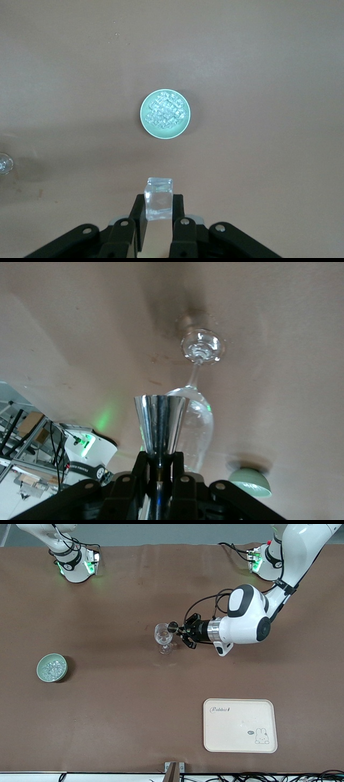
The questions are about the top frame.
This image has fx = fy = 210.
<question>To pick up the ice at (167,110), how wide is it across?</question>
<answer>I'd say 10.1 cm.</answer>
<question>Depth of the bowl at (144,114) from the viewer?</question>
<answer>56.4 cm, roughly.</answer>
